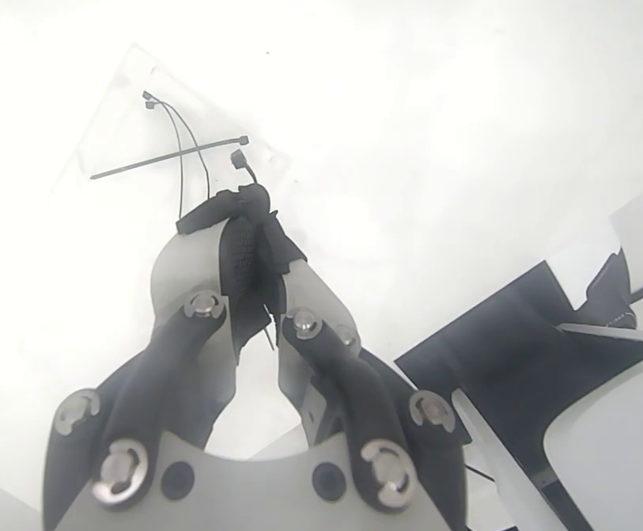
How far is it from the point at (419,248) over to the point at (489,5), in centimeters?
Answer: approx 14.6 cm
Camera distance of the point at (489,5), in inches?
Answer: I'd say 8.0 in.
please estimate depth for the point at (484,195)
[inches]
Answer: 9.9 in, roughly.
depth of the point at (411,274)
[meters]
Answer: Roughly 0.266 m from the viewpoint.
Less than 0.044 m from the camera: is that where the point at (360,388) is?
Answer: No
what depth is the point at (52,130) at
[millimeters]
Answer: It's about 173 mm away.
